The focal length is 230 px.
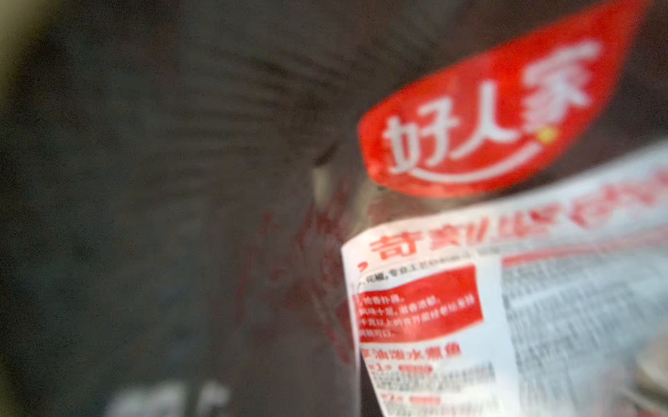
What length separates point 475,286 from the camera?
8.1 centimetres

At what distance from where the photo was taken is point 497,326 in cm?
8.1

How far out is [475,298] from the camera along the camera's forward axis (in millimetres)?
81

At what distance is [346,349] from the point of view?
83mm

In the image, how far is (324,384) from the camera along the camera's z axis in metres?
0.071

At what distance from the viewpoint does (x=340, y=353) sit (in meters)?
0.083

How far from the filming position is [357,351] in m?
0.084
